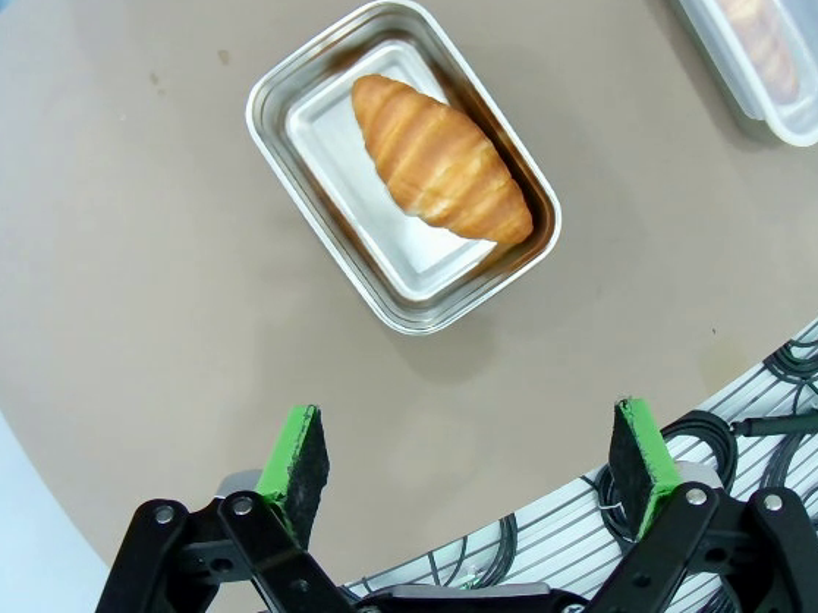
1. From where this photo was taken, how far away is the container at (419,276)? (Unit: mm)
About 365 mm.
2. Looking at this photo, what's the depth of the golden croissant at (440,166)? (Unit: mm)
About 310 mm.
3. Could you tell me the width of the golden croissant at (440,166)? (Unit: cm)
About 7 cm.
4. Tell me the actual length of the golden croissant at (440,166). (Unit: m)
About 0.12 m.
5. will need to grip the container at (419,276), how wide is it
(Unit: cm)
About 14 cm.
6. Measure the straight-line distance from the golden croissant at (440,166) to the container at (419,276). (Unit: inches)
About 3 in.
